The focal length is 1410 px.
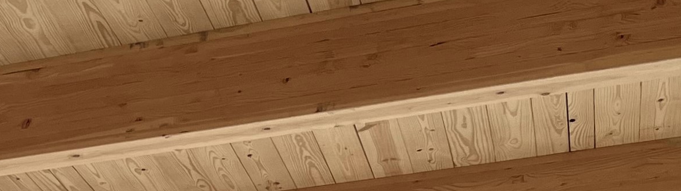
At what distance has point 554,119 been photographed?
180 inches

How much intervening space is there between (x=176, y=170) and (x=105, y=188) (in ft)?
0.98

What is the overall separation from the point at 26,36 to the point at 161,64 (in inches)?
15.4

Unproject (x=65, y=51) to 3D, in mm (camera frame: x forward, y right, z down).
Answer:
(4057, -797, -129)

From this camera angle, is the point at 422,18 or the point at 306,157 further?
the point at 306,157

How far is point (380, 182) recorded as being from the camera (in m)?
4.98

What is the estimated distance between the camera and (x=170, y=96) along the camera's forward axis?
3938mm

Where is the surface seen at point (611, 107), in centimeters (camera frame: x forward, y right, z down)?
(452, 86, 4)

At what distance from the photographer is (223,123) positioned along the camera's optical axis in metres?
3.89

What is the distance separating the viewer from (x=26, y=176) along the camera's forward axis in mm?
4821

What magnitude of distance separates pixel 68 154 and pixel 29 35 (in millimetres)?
360

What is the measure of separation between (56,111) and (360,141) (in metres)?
1.10

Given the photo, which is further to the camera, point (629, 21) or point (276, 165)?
point (276, 165)

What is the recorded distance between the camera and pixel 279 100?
3.86 metres

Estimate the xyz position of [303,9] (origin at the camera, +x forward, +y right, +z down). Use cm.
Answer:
(387, -10, -24)

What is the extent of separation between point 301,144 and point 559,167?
90 cm

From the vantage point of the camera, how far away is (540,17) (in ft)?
12.2

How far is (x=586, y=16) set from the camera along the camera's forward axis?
3.69 metres

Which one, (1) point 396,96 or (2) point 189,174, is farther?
(2) point 189,174

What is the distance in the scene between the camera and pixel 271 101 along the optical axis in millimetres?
3863

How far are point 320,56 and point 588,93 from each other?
3.28 feet
